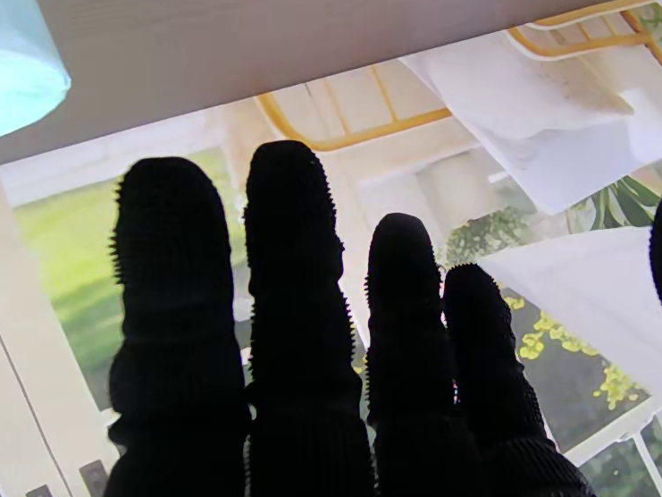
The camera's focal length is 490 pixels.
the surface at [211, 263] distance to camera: 3.4 in
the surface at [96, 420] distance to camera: 16.3 in
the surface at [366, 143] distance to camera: 18.5 in
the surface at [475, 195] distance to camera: 18.9 in
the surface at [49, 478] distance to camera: 16.2 in
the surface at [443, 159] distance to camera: 18.9 in
